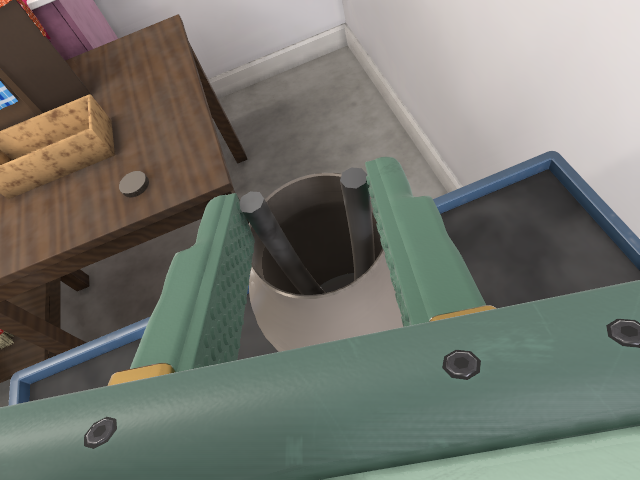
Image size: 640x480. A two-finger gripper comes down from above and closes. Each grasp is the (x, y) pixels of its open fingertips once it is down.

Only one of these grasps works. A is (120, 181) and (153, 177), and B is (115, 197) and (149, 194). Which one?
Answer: A

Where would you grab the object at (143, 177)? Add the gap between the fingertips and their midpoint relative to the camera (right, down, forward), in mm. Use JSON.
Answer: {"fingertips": [[118, 197], [151, 173]], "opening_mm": 86, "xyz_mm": [-402, -118, 988]}

